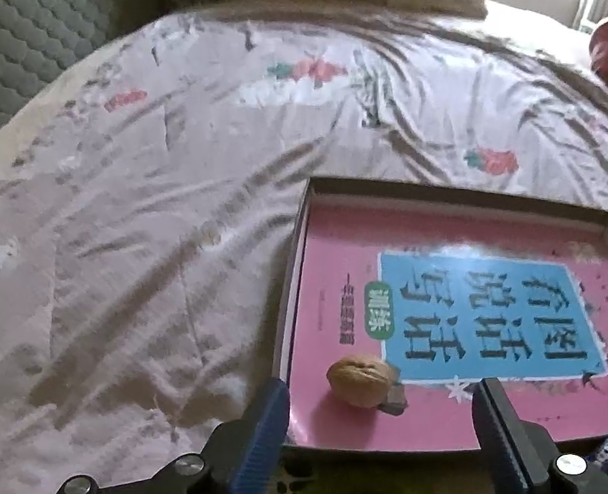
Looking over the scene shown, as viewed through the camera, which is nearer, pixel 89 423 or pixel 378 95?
pixel 89 423

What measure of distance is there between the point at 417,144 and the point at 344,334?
0.259 m

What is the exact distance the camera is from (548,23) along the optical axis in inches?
44.45

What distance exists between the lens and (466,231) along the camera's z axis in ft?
1.071

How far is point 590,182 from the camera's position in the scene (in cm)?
39.3

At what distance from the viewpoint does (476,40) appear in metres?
0.691

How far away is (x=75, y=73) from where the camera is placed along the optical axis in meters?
0.626

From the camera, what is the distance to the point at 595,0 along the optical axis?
1836 millimetres

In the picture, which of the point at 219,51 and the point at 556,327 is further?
the point at 219,51

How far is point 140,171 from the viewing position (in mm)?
389

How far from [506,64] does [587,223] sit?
0.461 m

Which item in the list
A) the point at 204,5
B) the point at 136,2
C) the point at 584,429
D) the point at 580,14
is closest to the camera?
the point at 584,429

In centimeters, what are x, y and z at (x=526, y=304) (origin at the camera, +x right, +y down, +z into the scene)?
(16.6, 4.2, 26.8)

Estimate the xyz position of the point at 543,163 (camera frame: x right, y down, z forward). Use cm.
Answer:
(28.1, -10.8, 41.5)

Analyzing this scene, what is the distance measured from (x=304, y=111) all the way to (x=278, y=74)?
11.8 centimetres

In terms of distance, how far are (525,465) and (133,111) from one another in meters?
0.543

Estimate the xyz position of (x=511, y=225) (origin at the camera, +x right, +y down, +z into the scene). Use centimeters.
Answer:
(18.6, -2.2, 33.2)

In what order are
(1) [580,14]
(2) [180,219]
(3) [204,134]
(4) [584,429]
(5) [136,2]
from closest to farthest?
(4) [584,429]
(2) [180,219]
(3) [204,134]
(5) [136,2]
(1) [580,14]

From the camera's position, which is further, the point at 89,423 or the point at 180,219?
the point at 180,219

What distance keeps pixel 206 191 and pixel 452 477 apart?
301 mm

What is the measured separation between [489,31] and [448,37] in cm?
23.8

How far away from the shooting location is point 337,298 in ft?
0.917

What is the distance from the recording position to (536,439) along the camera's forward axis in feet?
0.238
